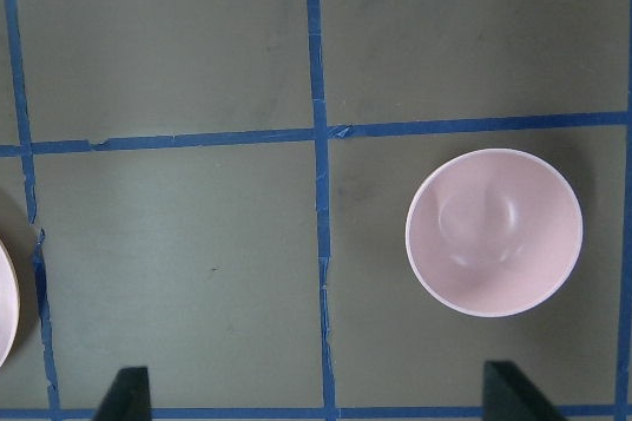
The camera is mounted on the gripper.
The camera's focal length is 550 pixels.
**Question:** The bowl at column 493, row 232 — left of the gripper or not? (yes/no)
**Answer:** No.

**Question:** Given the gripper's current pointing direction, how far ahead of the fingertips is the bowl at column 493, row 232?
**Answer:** Around 0.264 meters.

